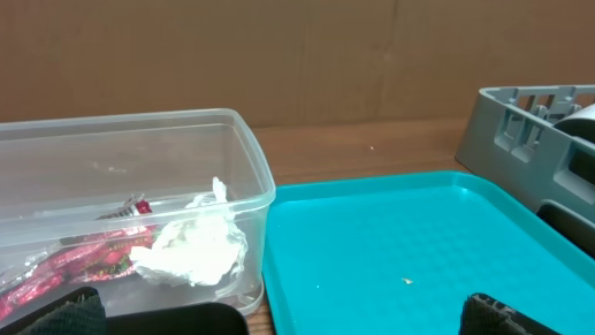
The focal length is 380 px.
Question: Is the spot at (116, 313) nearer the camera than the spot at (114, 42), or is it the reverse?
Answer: It looks like the spot at (116, 313) is nearer.

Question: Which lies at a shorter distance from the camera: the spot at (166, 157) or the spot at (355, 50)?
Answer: The spot at (166, 157) is closest.

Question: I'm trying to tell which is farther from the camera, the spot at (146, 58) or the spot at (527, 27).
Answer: I'd go with the spot at (527, 27).

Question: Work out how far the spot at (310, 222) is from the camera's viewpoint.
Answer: It's 0.399 meters away.

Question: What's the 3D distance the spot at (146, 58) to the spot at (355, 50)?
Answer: I get 0.320 meters.

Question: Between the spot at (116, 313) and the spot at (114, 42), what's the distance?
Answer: About 0.402 meters apart.

